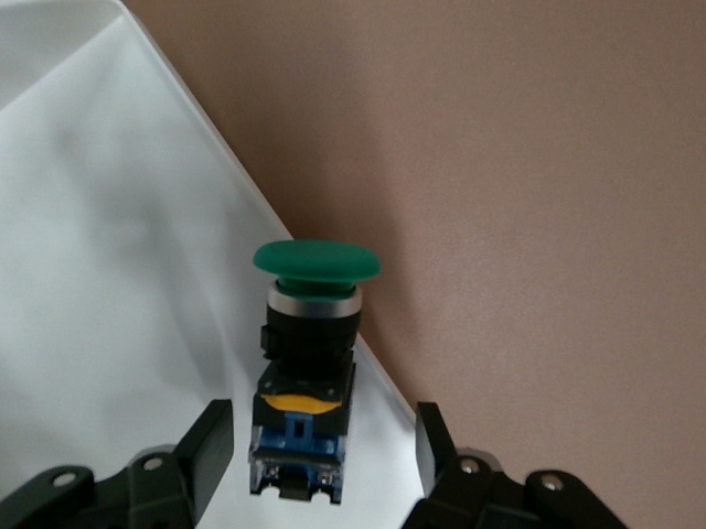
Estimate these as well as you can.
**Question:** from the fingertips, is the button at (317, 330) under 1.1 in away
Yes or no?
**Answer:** no

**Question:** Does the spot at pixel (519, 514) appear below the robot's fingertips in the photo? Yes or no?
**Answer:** yes

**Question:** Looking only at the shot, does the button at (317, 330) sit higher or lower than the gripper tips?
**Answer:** higher

